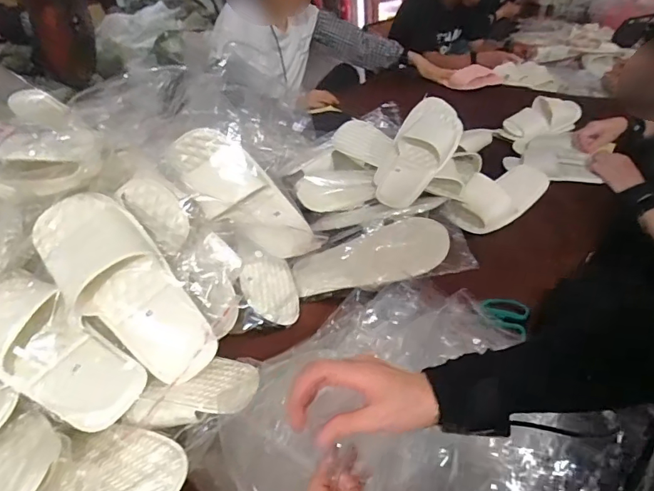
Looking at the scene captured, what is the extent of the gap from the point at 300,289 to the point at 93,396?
33.0cm

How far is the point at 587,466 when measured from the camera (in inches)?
19.22

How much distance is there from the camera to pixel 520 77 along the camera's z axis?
1.682 m

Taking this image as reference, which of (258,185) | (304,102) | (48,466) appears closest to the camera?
(48,466)

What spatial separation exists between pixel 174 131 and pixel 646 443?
776mm

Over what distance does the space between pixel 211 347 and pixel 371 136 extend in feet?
2.012

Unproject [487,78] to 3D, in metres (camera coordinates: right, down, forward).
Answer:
(0.553, -0.574, 1.563)

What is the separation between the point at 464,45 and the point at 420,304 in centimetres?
219.0

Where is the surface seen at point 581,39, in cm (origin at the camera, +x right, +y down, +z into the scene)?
(123.8, -100.2, 216.9)

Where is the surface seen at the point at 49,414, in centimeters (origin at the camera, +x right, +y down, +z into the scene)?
(-29.9, 18.4, 52.9)

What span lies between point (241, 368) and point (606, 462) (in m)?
0.441

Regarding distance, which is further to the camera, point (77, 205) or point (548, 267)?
point (548, 267)

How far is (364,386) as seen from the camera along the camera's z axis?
0.377 metres

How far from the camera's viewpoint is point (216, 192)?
2.160 feet

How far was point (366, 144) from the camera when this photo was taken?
980 millimetres

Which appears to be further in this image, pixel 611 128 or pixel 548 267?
pixel 611 128

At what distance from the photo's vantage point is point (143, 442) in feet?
1.680

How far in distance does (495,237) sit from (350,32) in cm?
104.7

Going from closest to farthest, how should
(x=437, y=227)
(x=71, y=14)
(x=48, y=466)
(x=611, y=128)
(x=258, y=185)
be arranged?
1. (x=48, y=466)
2. (x=258, y=185)
3. (x=437, y=227)
4. (x=611, y=128)
5. (x=71, y=14)

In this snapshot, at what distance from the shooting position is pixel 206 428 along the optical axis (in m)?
0.516

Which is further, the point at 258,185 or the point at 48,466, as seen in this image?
the point at 258,185

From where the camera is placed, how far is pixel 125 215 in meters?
0.595

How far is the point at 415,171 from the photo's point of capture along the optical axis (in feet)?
2.773
